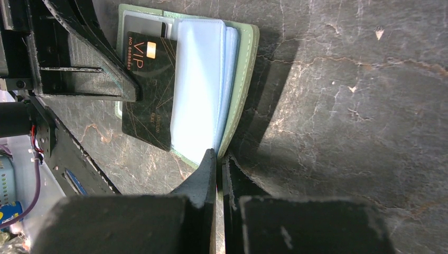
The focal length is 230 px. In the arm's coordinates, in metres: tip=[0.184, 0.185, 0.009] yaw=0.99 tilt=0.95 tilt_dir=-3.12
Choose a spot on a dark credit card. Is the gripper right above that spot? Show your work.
Dark credit card: pixel (150, 62)
Going straight down, the gripper lands at: (226, 151)
Gap right in the image: about -0.064 m
Gap up in the image: about 0.062 m
Image right, in the arm's axes = (cos(yaw), sin(yaw)) = (cos(0.99), sin(0.99)) = (0.549, 0.836)
Image up, in the arm's axes = (-sin(yaw), cos(yaw)) = (-0.836, 0.549)
Move = gap right * image right + gap up * image up = -0.064 * (0.549, 0.836) + 0.062 * (-0.836, 0.549) = (-0.087, -0.019) m
Goal = tip + move = (0.184, 0.185) + (-0.087, -0.019) = (0.097, 0.166) m
Length of the move = sqrt((-0.087)^2 + (-0.019)^2) = 0.089 m
Lined up (within 0.02 m)? 0.089 >= 0.02, so no
